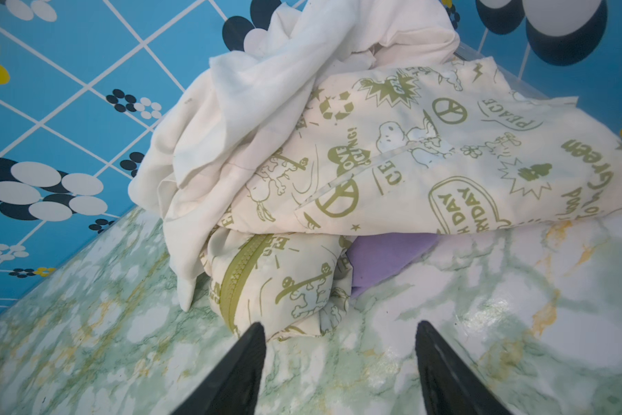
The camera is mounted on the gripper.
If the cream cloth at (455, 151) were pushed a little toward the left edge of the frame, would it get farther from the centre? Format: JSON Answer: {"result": "no"}
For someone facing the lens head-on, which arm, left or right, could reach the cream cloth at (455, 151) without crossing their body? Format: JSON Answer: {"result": "left"}
